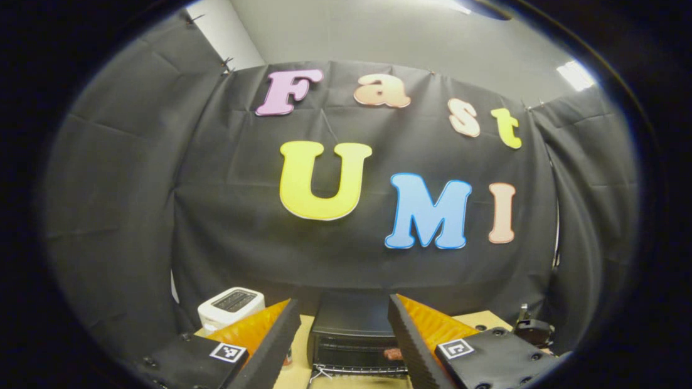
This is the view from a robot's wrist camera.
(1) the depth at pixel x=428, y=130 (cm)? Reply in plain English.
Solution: Its depth is about 77.4 centimetres.
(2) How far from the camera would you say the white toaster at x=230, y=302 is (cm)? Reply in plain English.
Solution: 41.7 centimetres.
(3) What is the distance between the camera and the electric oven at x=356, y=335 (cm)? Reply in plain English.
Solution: 32.2 centimetres, roughly.
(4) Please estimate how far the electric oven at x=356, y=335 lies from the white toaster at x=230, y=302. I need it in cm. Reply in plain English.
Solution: 36.3 centimetres or so.
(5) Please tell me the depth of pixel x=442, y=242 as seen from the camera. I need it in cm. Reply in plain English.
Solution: 69.9 centimetres from the camera.
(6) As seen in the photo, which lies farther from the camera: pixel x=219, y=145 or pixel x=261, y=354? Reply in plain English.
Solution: Farther: pixel x=219, y=145
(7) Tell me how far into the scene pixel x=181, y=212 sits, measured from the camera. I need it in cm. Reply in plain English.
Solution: About 65.6 centimetres.
